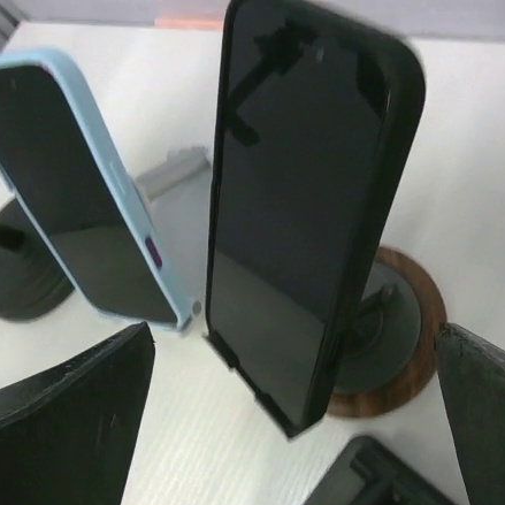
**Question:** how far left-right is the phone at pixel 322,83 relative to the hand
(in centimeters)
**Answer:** Right: 0.8 centimetres.

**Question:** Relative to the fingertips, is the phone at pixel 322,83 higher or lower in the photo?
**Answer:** Higher.

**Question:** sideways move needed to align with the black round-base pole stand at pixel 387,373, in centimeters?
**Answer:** Right: 4.4 centimetres.

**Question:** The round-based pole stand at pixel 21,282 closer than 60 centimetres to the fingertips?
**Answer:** Yes.

